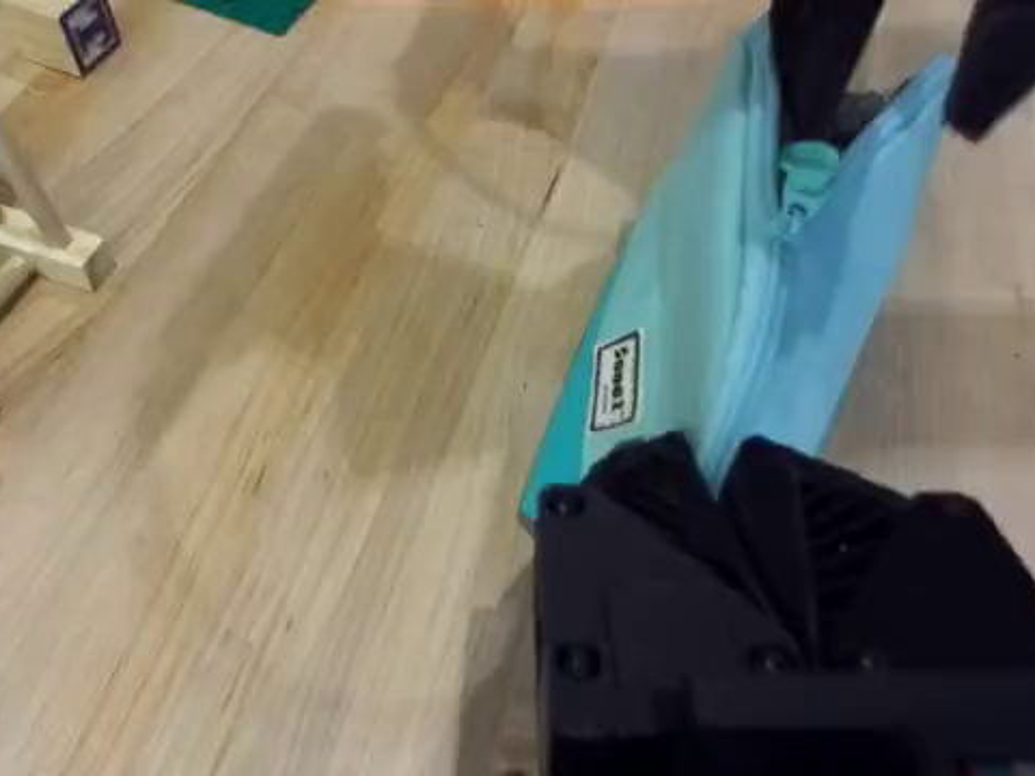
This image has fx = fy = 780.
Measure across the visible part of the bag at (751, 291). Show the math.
Actual size ~ 8.8 cm
Edges: (627, 238), (862, 340)
Size in pixels = sqrt((862 - 627)**2 + (340 - 238)**2) = 256 px
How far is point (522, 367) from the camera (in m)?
0.294
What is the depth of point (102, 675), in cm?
22.2
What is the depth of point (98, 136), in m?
0.328
